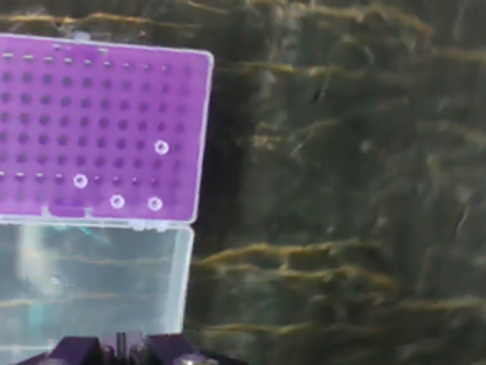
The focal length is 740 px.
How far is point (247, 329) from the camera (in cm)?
41.3
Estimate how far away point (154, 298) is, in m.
0.398
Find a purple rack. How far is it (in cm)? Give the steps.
Position in the image: (71, 117)
Opposite edges: (60, 217), (76, 41)
Size in pixels = sqrt((76 - 60)**2 + (217 - 41)**2) = 177 px
Real size ~ 8.0 cm
Distance from the camera = focal length * real size / size in pixels = 740 * 8.0 / 177 = 33.4 cm
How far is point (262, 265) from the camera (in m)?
0.408
